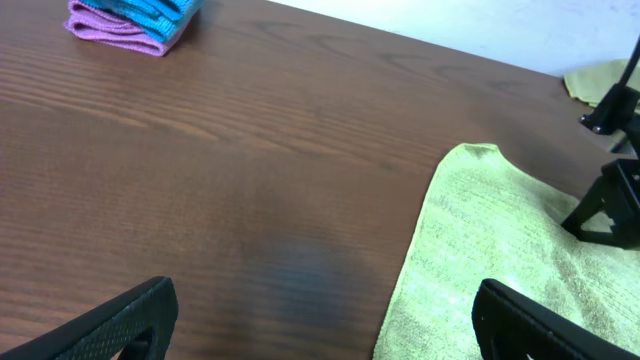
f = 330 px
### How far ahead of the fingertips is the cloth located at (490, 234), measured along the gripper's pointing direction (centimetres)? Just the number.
18.5

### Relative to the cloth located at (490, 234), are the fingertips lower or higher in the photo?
lower

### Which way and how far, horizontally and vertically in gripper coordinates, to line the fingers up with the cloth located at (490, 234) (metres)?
0.161 right and 0.111 down

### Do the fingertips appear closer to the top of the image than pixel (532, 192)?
no

